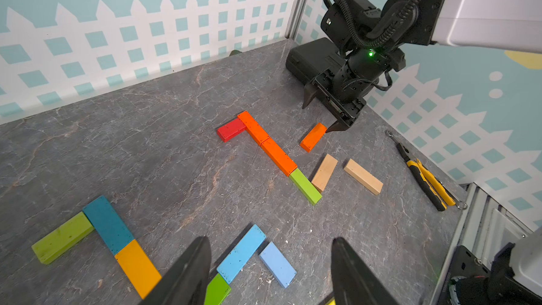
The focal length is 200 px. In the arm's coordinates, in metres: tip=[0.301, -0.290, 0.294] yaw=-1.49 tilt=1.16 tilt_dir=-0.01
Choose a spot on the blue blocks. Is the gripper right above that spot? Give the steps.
Blue blocks: at (241, 254)
Going straight down, the gripper lands at: (229, 289)
Offset right in the picture ≈ 0.014 m
Offset up in the picture ≈ 0.043 m
Picture right, in the arm's axes = (cos(yaw), sin(yaw)) = (cos(-1.49), sin(-1.49)) = (0.081, -0.997)
Picture up, in the arm's axes = (-sin(yaw), cos(yaw)) = (0.997, 0.081)
Move = offset right × picture right + offset up × picture up = 0.014 × (0.081, -0.997) + 0.043 × (0.997, 0.081) = (0.044, -0.010) m
New position = tip + move = (0.301, -0.290) + (0.044, -0.010) = (0.345, -0.300) m
Length of the move = √(0.044² + (-0.010)²) = 0.045 m
Lined up (within 0.02 m)? 0.045 ≥ 0.02, so no
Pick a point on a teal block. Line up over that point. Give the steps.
Teal block: at (107, 225)
Going straight down, the gripper lands at: (229, 289)
Offset right in the picture ≈ -0.192 m
Offset up in the picture ≈ 0.071 m
Picture right, in the arm's axes = (cos(yaw), sin(yaw)) = (cos(-1.49), sin(-1.49)) = (0.081, -0.997)
Picture up, in the arm's axes = (-sin(yaw), cos(yaw)) = (0.997, 0.081)
Move = offset right × picture right + offset up × picture up = -0.192 × (0.081, -0.997) + 0.071 × (0.997, 0.081) = (0.055, 0.197) m
New position = tip + move = (0.301, -0.290) + (0.055, 0.197) = (0.356, -0.093) m
Length of the move = √(0.055² + 0.197²) = 0.205 m
Lined up already (within 0.02 m)? 0.205 ≥ 0.02, so no
